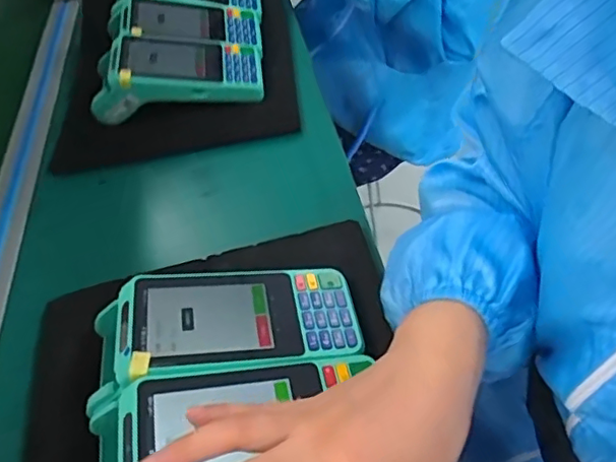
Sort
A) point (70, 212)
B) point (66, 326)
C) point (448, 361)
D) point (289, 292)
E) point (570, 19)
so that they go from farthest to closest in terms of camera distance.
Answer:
point (70, 212) → point (66, 326) → point (289, 292) → point (448, 361) → point (570, 19)

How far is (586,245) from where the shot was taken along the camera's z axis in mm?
261

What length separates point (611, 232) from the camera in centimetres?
24.6

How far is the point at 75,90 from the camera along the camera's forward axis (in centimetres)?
64.3

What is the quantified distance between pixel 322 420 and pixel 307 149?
345mm

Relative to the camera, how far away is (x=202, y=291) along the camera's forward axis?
15.33 inches

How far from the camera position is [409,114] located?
0.895m

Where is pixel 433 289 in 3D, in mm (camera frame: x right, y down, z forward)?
(72, 34, 334)

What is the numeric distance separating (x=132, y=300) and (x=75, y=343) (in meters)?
0.092

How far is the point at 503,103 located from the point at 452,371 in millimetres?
149

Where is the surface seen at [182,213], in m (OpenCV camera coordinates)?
(-0.113, -0.016, 0.538)

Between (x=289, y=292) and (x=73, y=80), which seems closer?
(x=289, y=292)

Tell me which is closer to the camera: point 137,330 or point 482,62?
point 482,62

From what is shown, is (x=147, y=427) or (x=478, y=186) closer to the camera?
(x=147, y=427)

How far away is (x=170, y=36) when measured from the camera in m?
0.627

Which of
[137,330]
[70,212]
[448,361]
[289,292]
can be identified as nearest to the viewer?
[448,361]

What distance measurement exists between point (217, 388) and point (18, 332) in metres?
0.211

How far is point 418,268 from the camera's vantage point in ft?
1.147

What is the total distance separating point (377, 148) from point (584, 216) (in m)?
0.700

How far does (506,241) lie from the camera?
1.107ft

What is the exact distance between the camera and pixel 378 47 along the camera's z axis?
89.9 cm

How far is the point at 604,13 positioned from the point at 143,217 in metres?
0.417

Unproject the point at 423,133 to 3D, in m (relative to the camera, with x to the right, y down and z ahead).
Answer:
(0.186, -0.157, 0.937)
